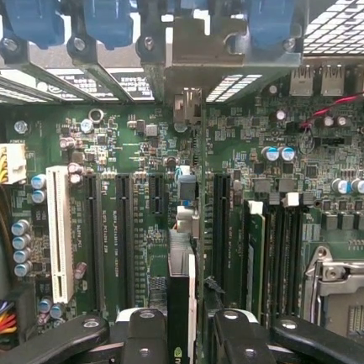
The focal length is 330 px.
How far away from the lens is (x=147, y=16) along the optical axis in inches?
3.70

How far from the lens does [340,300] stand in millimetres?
223

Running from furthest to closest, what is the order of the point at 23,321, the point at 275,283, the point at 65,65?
the point at 275,283 → the point at 23,321 → the point at 65,65

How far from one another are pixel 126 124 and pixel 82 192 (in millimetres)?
51

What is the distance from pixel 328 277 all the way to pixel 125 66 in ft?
0.619

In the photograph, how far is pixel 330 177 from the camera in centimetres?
21.5

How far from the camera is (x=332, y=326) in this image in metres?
0.225

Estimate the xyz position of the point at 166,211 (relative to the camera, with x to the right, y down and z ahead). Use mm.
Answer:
(-10, 19, 213)

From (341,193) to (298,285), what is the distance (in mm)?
66

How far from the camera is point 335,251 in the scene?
0.724 ft

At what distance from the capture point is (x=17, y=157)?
0.194 meters

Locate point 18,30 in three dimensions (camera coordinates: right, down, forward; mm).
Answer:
(-42, -39, 83)

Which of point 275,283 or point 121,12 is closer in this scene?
point 121,12

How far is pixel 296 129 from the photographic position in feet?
0.680

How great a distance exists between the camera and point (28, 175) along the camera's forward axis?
20.6cm

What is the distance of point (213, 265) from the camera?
21.7cm

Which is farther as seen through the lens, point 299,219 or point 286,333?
point 299,219

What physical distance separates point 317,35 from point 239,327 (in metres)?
0.118

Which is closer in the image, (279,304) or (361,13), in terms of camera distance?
(361,13)

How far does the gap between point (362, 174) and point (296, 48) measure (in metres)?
0.147

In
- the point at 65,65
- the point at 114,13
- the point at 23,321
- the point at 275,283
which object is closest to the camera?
the point at 114,13

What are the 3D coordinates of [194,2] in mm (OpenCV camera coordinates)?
(3, -48, 88)

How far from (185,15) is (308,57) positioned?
0.104m
